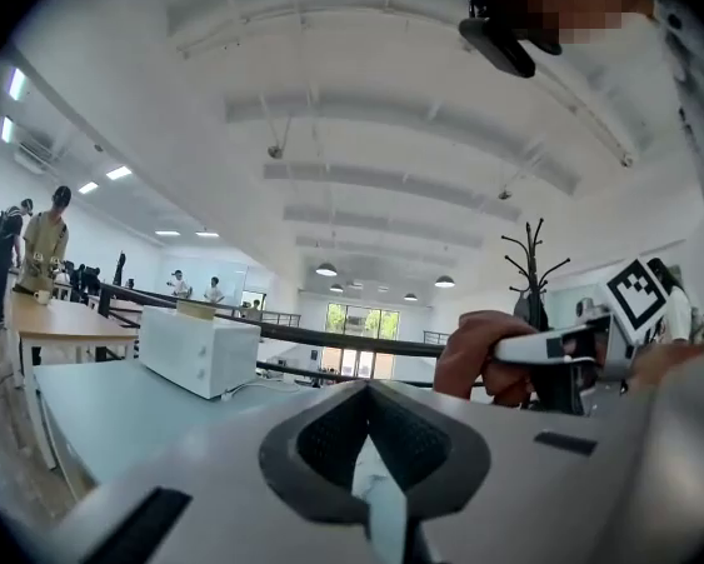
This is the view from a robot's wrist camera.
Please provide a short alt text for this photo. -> A wide-angle view from a gripper shows a bright, spacious hall with tables and several people.
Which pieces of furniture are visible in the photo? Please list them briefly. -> Tables and a coat stand
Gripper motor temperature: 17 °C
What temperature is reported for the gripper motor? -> The reported gripper motor temperature is 17 °C.
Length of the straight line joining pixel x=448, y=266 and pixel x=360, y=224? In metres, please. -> 3.18 meters
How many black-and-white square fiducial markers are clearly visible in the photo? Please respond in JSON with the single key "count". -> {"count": 1}
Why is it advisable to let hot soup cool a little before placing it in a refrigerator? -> Very hot soup can warm the refrigerator's interior and the other food stored inside it.
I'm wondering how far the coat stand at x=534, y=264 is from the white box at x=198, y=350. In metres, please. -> 1.56 meters
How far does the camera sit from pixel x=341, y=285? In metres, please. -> 6.53 meters
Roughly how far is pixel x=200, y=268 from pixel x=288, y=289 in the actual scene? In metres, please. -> 2.68 meters
